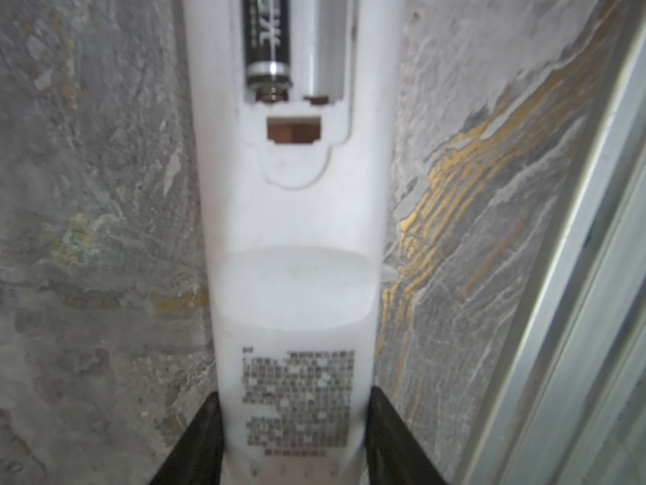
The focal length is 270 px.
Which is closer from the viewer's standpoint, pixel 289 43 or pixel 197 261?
pixel 289 43

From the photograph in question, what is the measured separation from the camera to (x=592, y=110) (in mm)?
95

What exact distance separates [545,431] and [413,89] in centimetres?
14.6

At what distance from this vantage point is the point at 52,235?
0.245 feet

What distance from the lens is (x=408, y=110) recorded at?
84mm

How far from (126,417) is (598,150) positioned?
0.608 ft

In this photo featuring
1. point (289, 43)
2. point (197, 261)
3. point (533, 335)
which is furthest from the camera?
point (533, 335)

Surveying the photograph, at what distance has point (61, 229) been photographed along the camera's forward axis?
0.245 feet

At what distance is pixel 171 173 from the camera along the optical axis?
7.7 centimetres

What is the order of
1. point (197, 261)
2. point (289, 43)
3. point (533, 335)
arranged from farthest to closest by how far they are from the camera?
point (533, 335) → point (197, 261) → point (289, 43)

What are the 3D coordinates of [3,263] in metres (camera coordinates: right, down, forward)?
(-0.101, 0.006, 0.074)

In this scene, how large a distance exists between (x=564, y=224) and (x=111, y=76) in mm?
148

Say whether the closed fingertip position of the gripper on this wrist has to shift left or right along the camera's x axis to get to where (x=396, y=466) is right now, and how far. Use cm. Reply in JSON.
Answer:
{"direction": "right", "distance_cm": 2.8}

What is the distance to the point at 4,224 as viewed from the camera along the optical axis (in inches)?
2.82

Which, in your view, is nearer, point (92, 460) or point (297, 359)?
point (297, 359)

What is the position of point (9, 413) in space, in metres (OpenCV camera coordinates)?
(-0.116, 0.059, 0.086)

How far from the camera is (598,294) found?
0.114 metres

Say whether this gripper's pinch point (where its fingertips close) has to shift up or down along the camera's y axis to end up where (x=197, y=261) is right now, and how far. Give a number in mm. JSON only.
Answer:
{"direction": "up", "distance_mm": 48}

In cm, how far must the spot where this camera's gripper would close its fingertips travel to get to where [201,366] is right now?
3.5

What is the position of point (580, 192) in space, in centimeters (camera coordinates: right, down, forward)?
(8.5, -1.5, 10.1)

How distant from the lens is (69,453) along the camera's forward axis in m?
0.094

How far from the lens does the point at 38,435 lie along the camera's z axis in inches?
3.53

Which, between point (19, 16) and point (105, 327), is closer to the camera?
point (19, 16)

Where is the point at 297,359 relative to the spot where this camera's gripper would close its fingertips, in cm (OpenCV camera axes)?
(0.4, -2.4, -1.9)

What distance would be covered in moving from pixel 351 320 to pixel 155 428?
0.294 feet

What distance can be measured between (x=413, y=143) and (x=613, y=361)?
0.122 metres
